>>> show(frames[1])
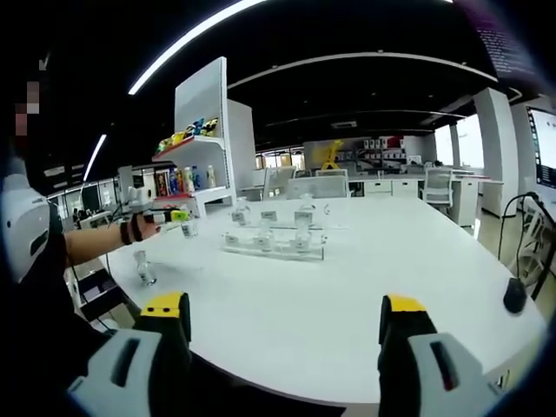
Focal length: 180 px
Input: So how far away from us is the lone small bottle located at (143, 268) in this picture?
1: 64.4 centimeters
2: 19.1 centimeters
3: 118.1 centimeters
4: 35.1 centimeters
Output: 4
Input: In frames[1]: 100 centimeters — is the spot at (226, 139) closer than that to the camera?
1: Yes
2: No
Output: 2
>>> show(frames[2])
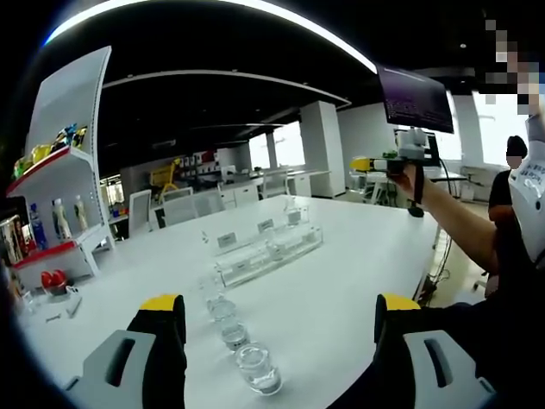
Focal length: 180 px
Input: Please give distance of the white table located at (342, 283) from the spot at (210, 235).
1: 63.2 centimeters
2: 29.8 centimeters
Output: 1
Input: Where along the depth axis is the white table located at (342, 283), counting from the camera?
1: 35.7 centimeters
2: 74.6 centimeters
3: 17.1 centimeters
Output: 1
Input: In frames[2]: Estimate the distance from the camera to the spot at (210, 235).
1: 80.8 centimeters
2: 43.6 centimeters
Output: 1
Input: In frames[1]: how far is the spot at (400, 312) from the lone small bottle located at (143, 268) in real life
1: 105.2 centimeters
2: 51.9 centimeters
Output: 2
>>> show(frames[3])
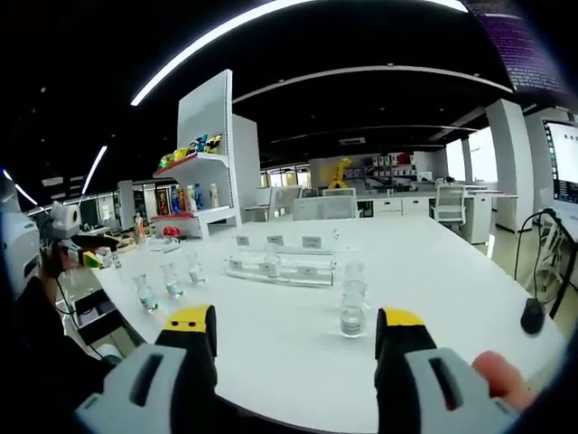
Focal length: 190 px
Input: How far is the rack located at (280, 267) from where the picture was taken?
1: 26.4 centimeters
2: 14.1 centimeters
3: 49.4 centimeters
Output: 3
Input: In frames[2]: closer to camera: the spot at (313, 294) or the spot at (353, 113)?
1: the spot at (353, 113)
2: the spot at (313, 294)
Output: 2
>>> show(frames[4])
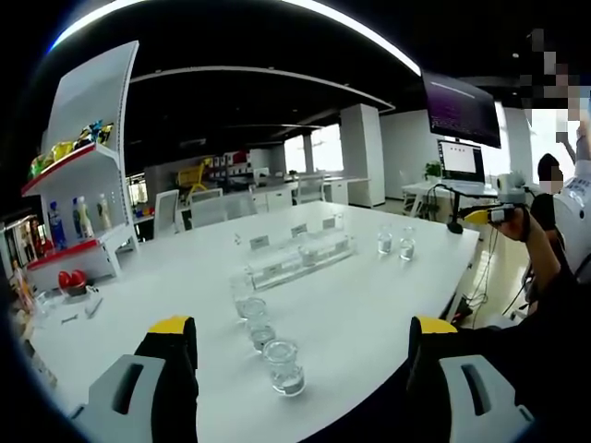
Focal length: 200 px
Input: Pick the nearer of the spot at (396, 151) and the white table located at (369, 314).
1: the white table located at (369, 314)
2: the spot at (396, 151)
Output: 1
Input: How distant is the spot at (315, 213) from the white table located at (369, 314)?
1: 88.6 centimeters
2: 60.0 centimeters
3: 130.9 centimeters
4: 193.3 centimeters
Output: 1
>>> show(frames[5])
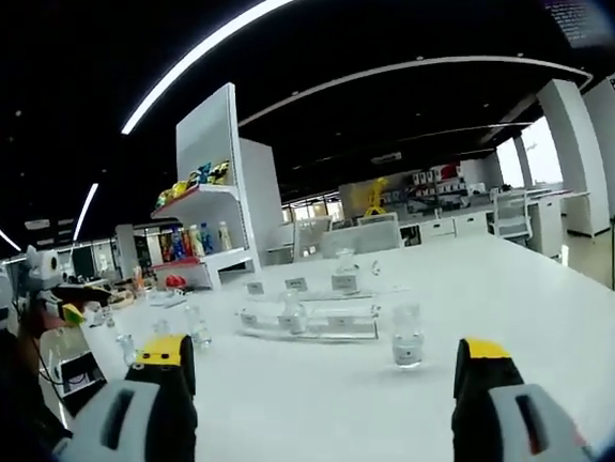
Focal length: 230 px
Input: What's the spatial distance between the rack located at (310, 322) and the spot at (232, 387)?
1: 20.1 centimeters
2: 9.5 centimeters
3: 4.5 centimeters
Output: 1
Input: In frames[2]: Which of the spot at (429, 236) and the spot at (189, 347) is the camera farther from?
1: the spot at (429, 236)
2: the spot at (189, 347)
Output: 1
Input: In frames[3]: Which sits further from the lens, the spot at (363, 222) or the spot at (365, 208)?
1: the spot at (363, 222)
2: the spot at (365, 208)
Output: 2
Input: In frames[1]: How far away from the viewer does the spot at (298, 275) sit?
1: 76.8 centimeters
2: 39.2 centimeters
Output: 2
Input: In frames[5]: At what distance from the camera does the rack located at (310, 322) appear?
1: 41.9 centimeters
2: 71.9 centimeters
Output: 1
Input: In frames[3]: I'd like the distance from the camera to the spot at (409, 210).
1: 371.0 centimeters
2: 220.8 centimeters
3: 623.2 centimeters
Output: 2
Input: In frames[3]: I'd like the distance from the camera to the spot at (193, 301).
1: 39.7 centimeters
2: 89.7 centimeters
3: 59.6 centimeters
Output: 1
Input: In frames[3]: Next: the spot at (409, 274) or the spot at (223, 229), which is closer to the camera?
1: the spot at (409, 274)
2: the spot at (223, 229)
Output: 1
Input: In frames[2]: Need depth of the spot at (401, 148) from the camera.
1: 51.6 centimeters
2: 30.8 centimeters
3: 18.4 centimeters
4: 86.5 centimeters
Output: 2
